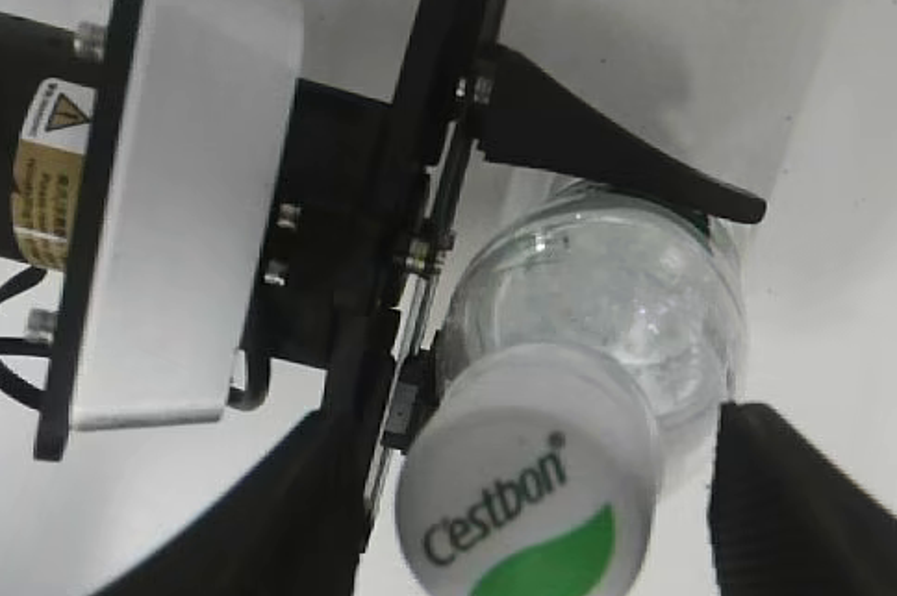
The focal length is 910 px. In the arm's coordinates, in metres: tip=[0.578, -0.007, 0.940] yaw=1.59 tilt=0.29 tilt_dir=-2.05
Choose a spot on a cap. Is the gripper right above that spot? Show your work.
Cap: at (529, 491)
Going straight down, the gripper lands at: (536, 472)
Error right in the picture: about 0.002 m
Error up in the picture: about 0.004 m
Picture right, in the arm's axes = (cos(yaw), sin(yaw)) = (cos(1.59), sin(1.59)) = (-0.019, 1.000)
Picture up, in the arm's axes = (-sin(yaw), cos(yaw)) = (-1.000, -0.019)
Move = error right * picture right + error up * picture up = 0.002 * (-0.019, 1.000) + 0.004 * (-1.000, -0.019) = (-0.004, 0.002) m
Goal = tip + move = (0.578, -0.007) + (-0.004, 0.002) = (0.574, -0.005) m
Distance to move = sqrt((-0.004)^2 + 0.002^2) = 0.004 m
Lined up (within 0.02 m)? 0.004 < 0.02, so yes
